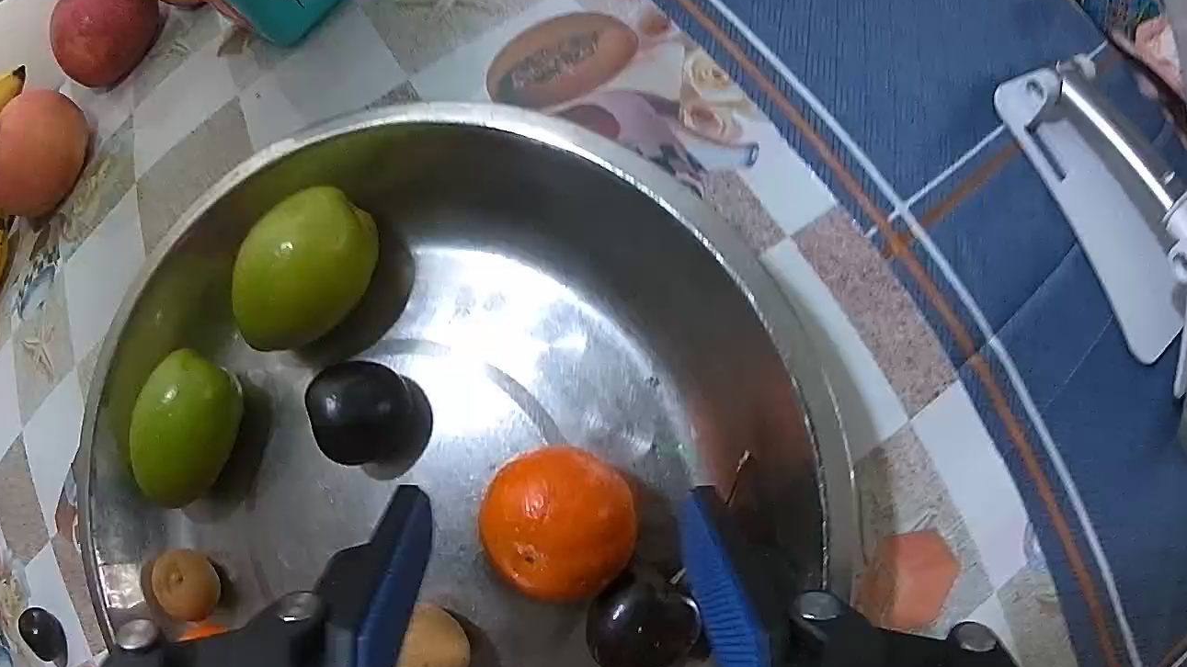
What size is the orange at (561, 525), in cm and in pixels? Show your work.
Real span: about 3.5 cm
Endpoints: (495, 475), (621, 570)
Span in pixels = sqrt((621 - 495)^2 + (570 - 475)^2) = 158 px
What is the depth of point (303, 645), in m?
0.064
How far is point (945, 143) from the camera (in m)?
0.141
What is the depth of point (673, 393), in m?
0.141
